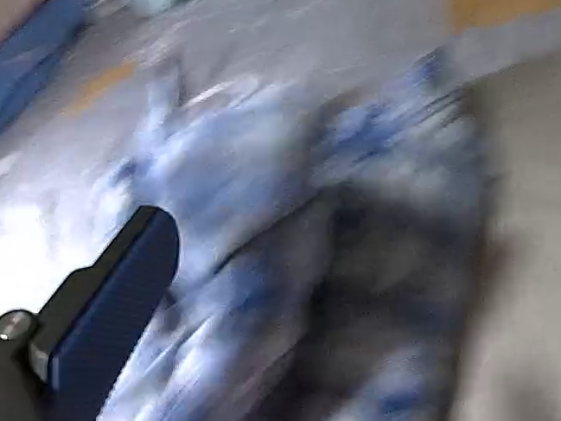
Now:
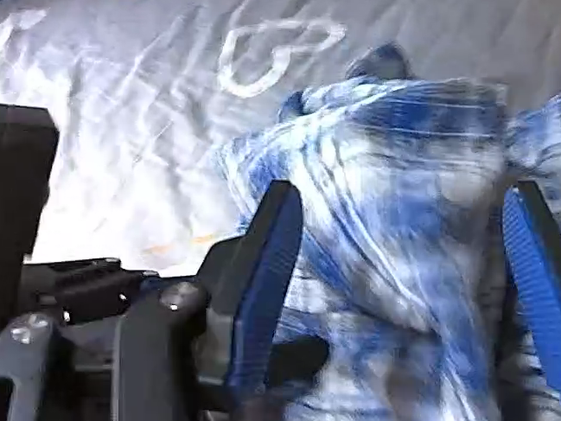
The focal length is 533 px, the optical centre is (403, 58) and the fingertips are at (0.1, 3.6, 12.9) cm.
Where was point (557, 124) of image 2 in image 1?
[411, 98]
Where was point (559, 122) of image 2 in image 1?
[414, 95]
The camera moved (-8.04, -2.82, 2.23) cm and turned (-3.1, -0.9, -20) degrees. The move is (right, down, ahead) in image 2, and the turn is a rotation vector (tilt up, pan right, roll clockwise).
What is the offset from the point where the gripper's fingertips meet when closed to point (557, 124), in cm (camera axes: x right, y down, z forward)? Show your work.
Same point in image 1: (411, 98)
Lens distortion: small
With the camera's turn undone = (411, 98) rotated by (3.1, 0.9, 20) degrees = (410, 71)
Disparity in x = 410 - 557 = -147 px
Pixels from centre = 410 - 403 = 7 px
Depth = (focal length × move right - pixels from centre × move ahead) / disparity = (533 × (-8.04) - 7 × 2.23) / (-147) = (-4285.32 - 15.61) / (-147) = -4300.93 / (-147) = 29.3 cm
Right of the camera ≈ 8.8 cm
Down from the camera ≈ 3.7 cm
From the fingertips = (right, down, depth) - fingertips = (8.8, 3.7, 29.3) - (0.1, 3.6, 12.9) = (8.7, 0.1, 16.4) cm
Between the fingers? no
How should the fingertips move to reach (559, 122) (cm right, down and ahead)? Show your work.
Same point in image 1: (414, 95)
Lens distortion: small
With the camera's turn undone = (414, 95) rotated by (3.1, 0.9, 20) degrees = (414, 70)
Disparity in x = 414 - 559 = -145 px
Pixels from centre = 414 - 403 = 11 px
Depth = (focal length × move right - pixels from centre × move ahead) / disparity = (533 × (-8.04) - 11 × 2.23) / (-145) = (-4285.32 - 24.53) / (-145) = -4309.85 / (-145) = 29.7 cm
Right of the camera ≈ 9.0 cm
Down from the camera ≈ 3.7 cm
From the fingertips = (right, down, depth) - fingertips = (9.0, 3.7, 29.7) - (0.1, 3.6, 12.9) = (8.9, 0.1, 16.8) cm
Between the fingers? no
